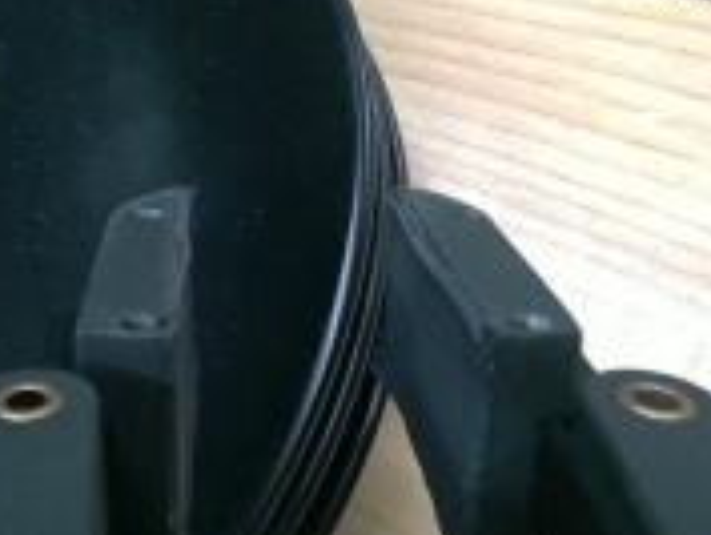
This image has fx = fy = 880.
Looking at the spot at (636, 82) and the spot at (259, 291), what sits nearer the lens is the spot at (259, 291).
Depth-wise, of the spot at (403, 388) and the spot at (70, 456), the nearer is the spot at (70, 456).
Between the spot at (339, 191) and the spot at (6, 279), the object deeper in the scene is the spot at (6, 279).
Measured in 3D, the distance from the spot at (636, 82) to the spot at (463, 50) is 3.6cm.
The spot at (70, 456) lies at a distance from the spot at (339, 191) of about 7.5cm.
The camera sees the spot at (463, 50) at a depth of 19.2cm.
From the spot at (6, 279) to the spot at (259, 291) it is 7.1cm.
